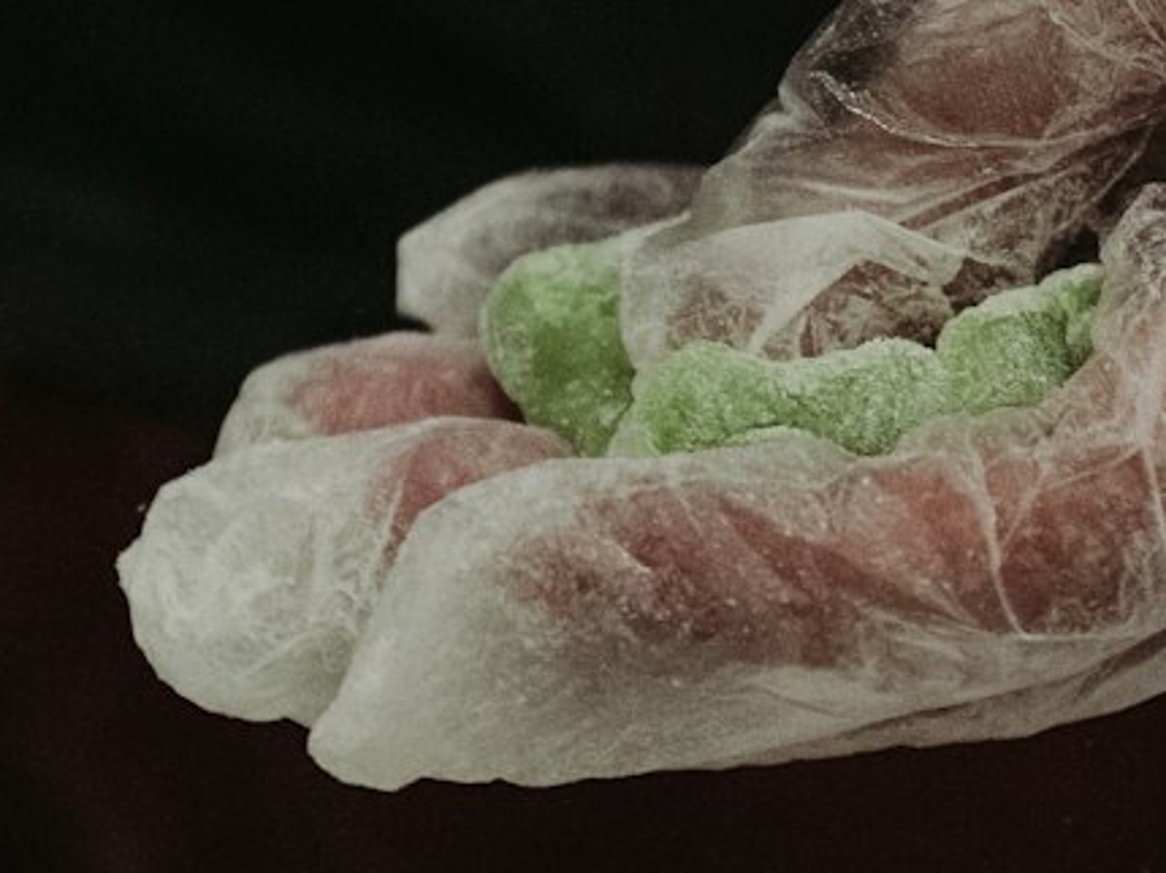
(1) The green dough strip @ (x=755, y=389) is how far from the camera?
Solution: around 41.0 cm
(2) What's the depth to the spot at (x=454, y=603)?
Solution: around 40.4 cm
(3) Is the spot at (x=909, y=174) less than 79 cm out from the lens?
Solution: yes
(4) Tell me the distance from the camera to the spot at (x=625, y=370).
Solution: around 42.2 cm
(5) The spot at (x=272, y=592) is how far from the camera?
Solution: around 41.6 cm
